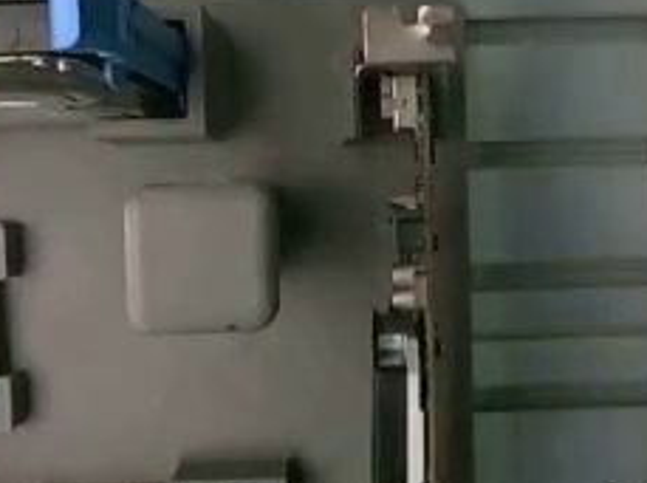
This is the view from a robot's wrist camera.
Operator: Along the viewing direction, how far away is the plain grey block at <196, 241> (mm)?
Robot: The plain grey block at <196, 241> sits about 215 mm away.
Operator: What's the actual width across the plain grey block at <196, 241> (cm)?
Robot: Close to 2.9 cm.
